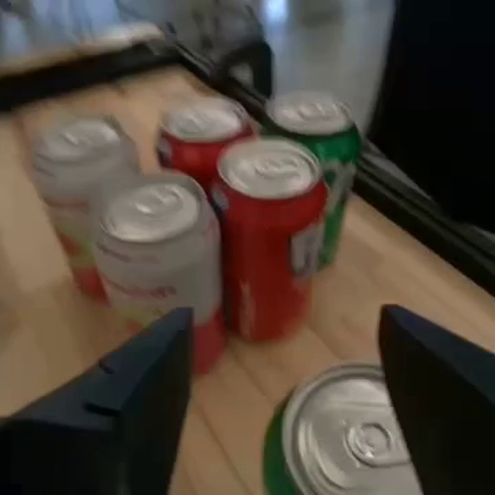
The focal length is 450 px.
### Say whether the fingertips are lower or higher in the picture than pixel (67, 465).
higher

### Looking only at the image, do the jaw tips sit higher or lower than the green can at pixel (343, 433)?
higher

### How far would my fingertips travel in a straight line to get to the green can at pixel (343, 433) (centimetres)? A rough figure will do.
approx. 5 centimetres

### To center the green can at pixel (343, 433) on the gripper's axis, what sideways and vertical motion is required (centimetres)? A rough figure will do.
right: 2 centimetres, then down: 4 centimetres

